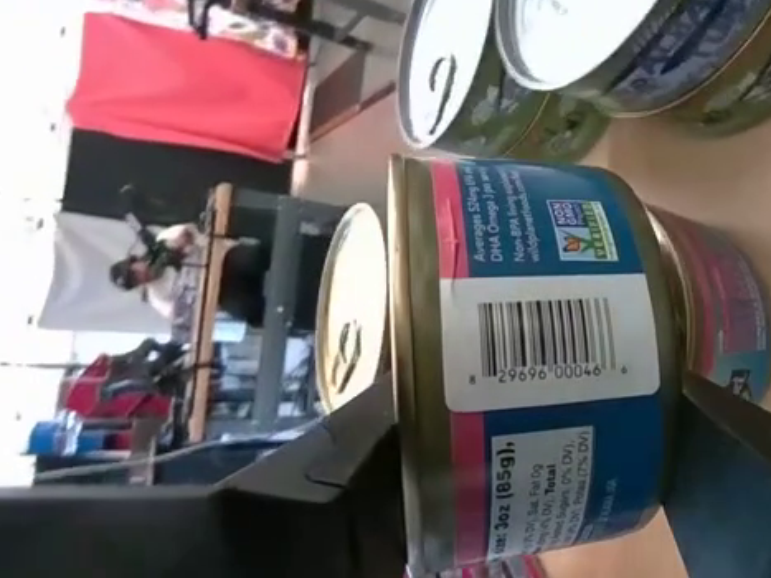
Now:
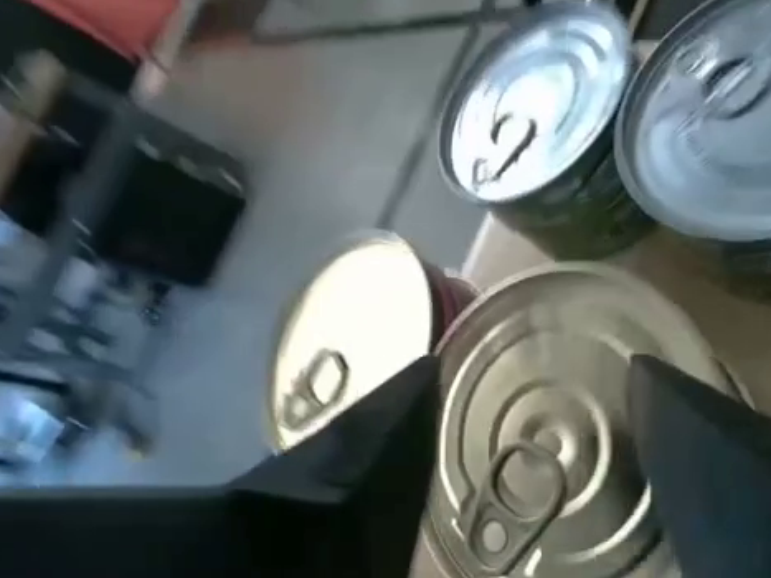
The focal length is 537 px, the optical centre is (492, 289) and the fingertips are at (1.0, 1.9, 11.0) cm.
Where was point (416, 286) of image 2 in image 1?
[380, 239]
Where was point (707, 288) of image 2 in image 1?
[668, 141]
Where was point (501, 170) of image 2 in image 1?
[440, 112]
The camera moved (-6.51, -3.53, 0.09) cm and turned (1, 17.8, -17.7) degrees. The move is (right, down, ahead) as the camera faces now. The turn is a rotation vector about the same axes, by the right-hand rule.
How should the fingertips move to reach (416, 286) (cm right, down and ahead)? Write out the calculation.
Match in image 1: (380, 239)
Lens distortion: small
With the camera's turn undone = (380, 239) rotated by (-1, -17.8, 17.7) degrees = (214, 180)
Shift in x = 214 - 416 = -202 px
Pixels from centre = 214 - 492 = -278 px
Depth = (focal length * move right - pixels from centre * move ahead) / shift = (537 * (-6.51) - (-278) * 0.09) / (-202) = (-3495.87 - (-25.02)) / (-202) = -3470.85 / (-202) = 17.2 cm
Right of the camera = (x - centre x) * depth / focal length = (416 - 492) * 17.2 / 537 = -2.4 cm
Down from the camera = (y - centre y) * depth / focal length = (286 - 289) * 17.2 / 537 = -0.1 cm
Offset = (right, down, depth) - fingertips = (-2.4, -0.1, 17.2) - (1.0, 1.9, 11.0) = (-3.4, -2.0, 6.2) cm
Between the fingers? no
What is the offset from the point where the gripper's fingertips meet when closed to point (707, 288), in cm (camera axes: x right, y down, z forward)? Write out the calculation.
Match in image 1: (668, 141)
Lens distortion: small
With the camera's turn undone = (668, 141) rotated by (-1, -17.8, 17.7) degrees = (530, 191)
Shift in x = 530 - 707 = -177 px
Pixels from centre = 530 - 492 = 38 px
Depth = (focal length * move right - pixels from centre * move ahead) / shift = (537 * (-6.51) - 38 * 0.09) / (-177) = (-3495.87 - 3.42) / (-177) = -3499.29 / (-177) = 19.8 cm
Right of the camera = (x - centre x) * depth / focal length = (707 - 492) * 19.8 / 537 = 7.9 cm
Down from the camera = (y - centre y) * depth / focal length = (288 - 289) * 19.8 / 537 = 0.0 cm
Offset = (right, down, depth) - fingertips = (7.9, 0.0, 19.8) - (1.0, 1.9, 11.0) = (6.9, -1.9, 8.8) cm
Between the fingers? no
